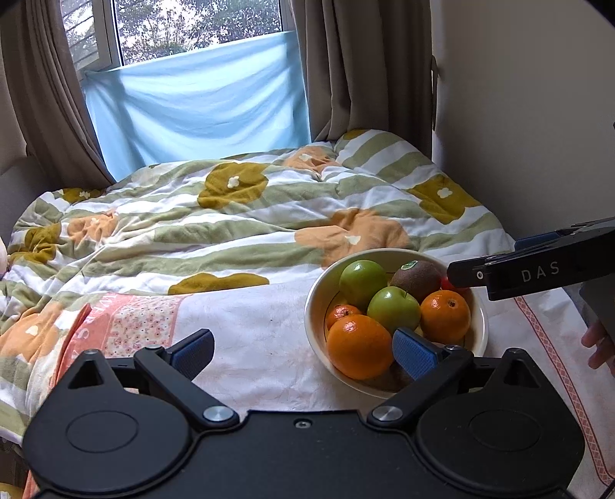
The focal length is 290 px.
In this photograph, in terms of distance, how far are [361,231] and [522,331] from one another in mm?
498

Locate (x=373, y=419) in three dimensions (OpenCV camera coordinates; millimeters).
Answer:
(17, 36, 60)

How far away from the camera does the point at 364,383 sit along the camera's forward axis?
23.5cm

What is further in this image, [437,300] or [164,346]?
[164,346]

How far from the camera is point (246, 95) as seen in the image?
4.058 feet

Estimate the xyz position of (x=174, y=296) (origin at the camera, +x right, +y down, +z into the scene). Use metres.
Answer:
(-0.198, 0.047, 0.409)

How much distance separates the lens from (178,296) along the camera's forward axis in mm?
405

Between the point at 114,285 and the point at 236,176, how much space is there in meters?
0.535

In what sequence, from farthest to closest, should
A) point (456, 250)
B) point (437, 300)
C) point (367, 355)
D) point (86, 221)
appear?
point (86, 221) > point (456, 250) > point (437, 300) > point (367, 355)

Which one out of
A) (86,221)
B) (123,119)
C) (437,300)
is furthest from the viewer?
(123,119)

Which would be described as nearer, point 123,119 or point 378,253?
point 378,253

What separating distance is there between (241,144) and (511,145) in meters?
1.246

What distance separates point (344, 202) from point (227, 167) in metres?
0.468

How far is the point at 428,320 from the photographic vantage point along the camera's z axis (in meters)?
0.267

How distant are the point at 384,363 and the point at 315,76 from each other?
1189mm

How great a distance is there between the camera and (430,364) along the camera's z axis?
97 mm

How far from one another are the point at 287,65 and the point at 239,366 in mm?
1397

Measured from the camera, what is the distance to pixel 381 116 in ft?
3.694

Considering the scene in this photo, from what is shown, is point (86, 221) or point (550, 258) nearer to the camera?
point (550, 258)

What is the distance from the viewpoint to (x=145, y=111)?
1.173 metres

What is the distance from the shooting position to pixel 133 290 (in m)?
0.669

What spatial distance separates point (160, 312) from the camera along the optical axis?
0.354 m

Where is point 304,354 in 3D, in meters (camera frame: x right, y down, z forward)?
(0.001, 0.094, 0.297)
